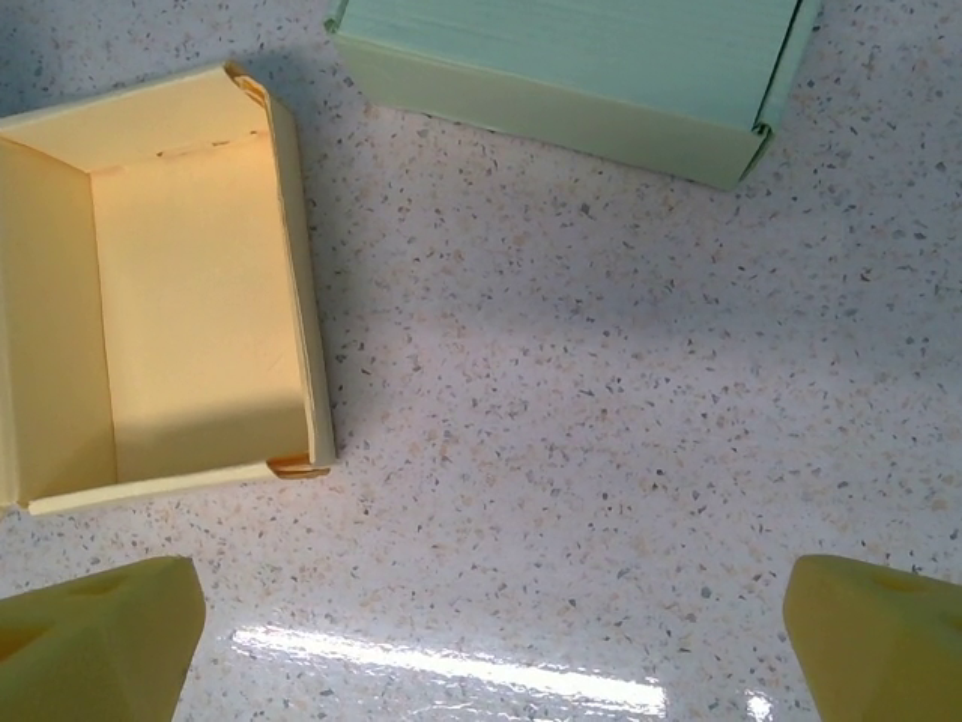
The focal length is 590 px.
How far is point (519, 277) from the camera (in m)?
0.223
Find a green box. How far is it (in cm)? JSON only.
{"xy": [602, 60], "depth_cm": 18.0}
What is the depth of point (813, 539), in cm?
19.9
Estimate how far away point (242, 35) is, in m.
0.251
